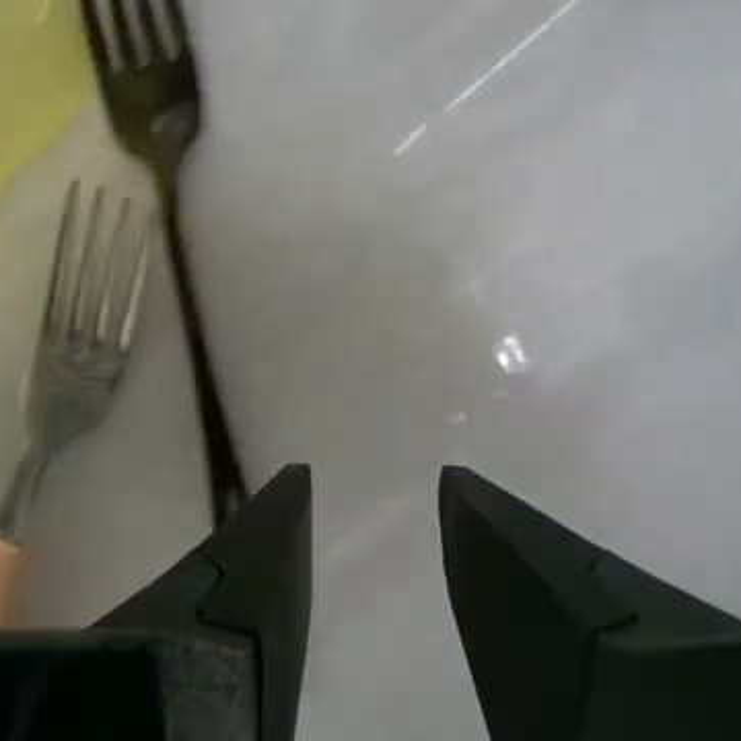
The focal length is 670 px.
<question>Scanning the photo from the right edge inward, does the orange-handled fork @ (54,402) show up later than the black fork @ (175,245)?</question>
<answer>Yes</answer>
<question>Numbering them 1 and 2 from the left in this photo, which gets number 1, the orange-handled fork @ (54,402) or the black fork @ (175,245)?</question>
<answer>The orange-handled fork</answer>
